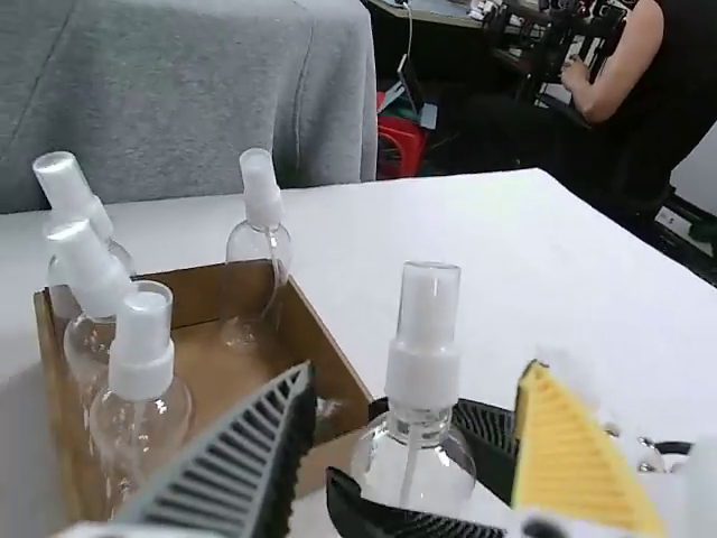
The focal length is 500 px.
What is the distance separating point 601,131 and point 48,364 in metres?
1.734

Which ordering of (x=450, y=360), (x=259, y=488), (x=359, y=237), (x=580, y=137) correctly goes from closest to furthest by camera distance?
1. (x=259, y=488)
2. (x=450, y=360)
3. (x=359, y=237)
4. (x=580, y=137)

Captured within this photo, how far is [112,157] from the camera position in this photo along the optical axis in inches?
18.34

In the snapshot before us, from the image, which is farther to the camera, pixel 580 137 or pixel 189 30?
pixel 580 137

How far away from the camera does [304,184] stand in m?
0.630

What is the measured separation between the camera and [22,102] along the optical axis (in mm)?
418

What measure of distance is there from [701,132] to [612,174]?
284mm

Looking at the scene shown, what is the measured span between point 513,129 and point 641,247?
4.262 ft

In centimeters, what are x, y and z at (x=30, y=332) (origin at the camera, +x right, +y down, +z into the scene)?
(-22.3, 4.2, 34.5)

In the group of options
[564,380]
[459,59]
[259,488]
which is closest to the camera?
[259,488]

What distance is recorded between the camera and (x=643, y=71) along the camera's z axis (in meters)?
1.485

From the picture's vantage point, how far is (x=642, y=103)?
5.018 ft

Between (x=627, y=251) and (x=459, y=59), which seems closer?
(x=627, y=251)

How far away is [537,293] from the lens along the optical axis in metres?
0.503

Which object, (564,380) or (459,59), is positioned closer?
(564,380)

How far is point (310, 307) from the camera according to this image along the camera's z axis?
339 mm

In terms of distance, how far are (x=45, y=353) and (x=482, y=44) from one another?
226.0 cm

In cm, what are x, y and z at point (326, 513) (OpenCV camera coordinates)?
(-1.8, 13.6, 28.4)

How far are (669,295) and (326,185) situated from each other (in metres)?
0.408

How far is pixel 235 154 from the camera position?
52.1 centimetres

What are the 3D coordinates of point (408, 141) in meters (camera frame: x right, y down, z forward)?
(0.180, -0.471, 1.858)

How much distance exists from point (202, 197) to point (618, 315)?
0.437 m

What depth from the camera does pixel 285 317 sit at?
373 millimetres
